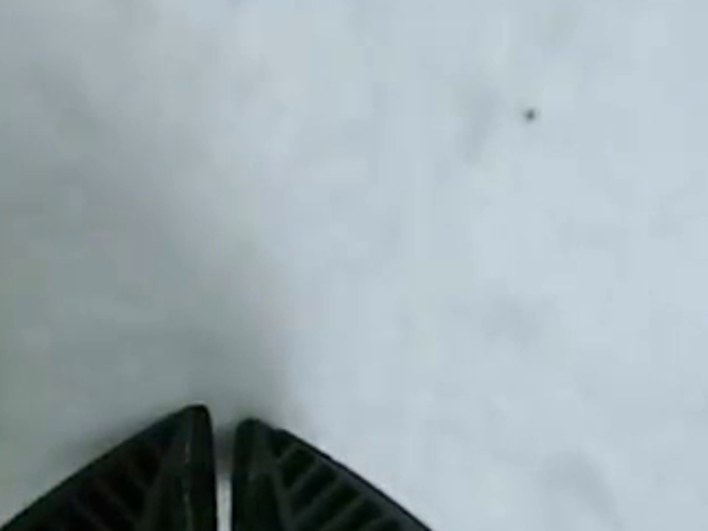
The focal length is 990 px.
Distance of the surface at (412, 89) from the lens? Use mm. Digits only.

107

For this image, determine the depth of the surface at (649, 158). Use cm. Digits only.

11.2

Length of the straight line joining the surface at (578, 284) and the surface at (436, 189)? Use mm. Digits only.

20

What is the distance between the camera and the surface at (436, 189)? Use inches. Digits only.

4.4

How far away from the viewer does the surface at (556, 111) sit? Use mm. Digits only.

109

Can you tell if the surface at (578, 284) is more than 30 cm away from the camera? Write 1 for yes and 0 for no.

0

